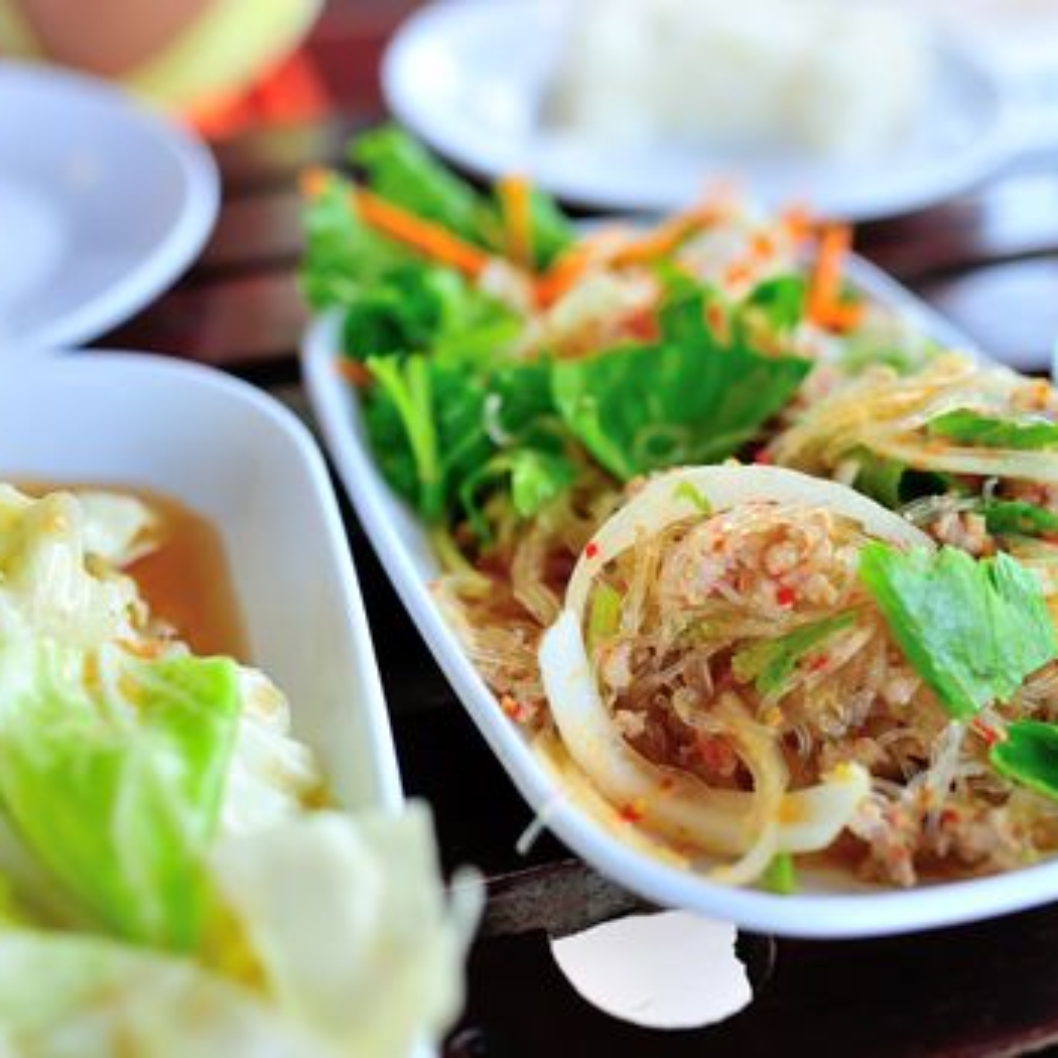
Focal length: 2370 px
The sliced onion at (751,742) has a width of 0.057 m.
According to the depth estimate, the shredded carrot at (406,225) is 0.479 m from the camera.
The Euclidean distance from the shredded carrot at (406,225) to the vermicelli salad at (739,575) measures 0.164 m.
